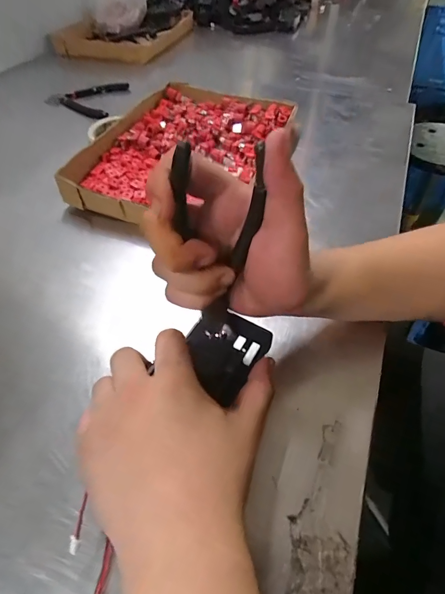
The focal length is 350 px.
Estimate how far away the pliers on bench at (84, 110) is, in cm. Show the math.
Endpoints: (45, 103), (129, 85)
Physical size ≈ 15.8 cm
Size in the image = √((129 - 45)² + (103 - 85)²) = 86 px
Depth = focal length × physical size / size in the image = 350 × 15.8 / 86 = 64.3 cm
